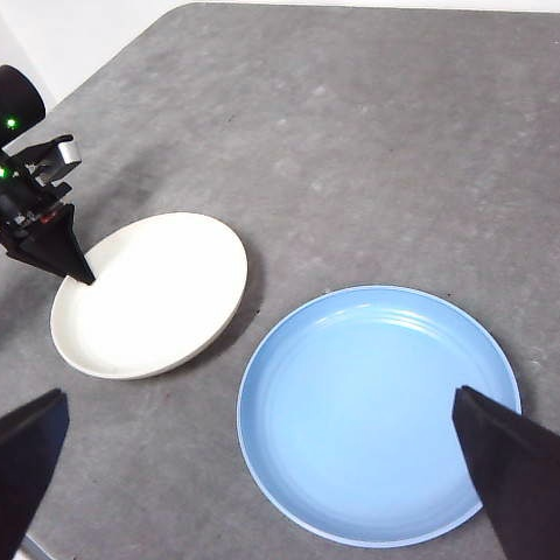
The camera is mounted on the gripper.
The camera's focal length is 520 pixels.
Seen through the front of a slide of this image, which side holds the white plate at (163, 294), left or right? left
Splitting the image down the middle, would the left piece hold less or more of the white plate at (163, 294) than the right piece? more
